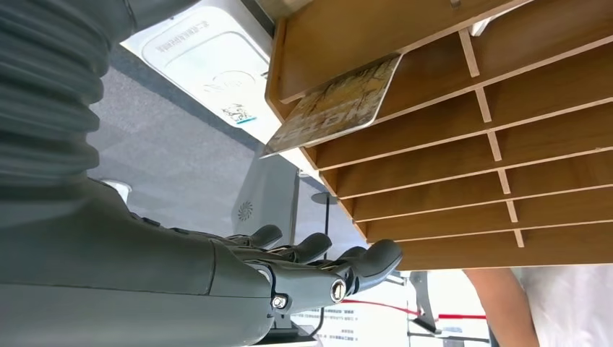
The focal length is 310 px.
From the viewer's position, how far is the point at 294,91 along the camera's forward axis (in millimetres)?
169

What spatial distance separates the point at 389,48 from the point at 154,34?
139 millimetres

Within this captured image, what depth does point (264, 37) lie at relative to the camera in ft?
0.629

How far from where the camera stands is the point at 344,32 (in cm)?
16.3

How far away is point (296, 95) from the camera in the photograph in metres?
0.168

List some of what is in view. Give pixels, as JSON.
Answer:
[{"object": "printed card", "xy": [336, 105]}]

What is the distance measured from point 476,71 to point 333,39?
73 millimetres

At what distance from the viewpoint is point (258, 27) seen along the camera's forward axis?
0.187 meters

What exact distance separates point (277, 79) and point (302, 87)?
0.075ft

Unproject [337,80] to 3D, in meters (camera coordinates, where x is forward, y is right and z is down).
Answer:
(0.155, 0.016, -0.048)

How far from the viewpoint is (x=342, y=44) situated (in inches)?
6.30

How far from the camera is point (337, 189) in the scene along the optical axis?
214 mm

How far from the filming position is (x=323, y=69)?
0.161m

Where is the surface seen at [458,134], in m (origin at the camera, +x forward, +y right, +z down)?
(0.152, 0.075, -0.021)
